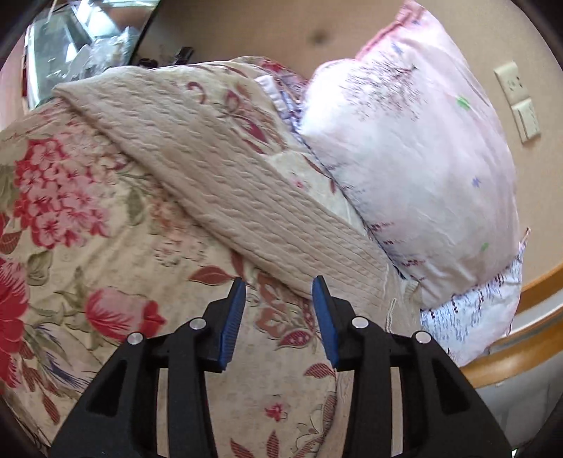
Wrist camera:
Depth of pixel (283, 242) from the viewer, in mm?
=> approximately 187 mm
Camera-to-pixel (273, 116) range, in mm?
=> approximately 267 mm
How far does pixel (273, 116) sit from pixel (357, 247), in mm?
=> approximately 211 mm
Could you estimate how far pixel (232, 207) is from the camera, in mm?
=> approximately 162 mm
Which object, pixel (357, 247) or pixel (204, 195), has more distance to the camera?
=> pixel (357, 247)
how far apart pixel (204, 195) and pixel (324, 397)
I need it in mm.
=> approximately 209 mm
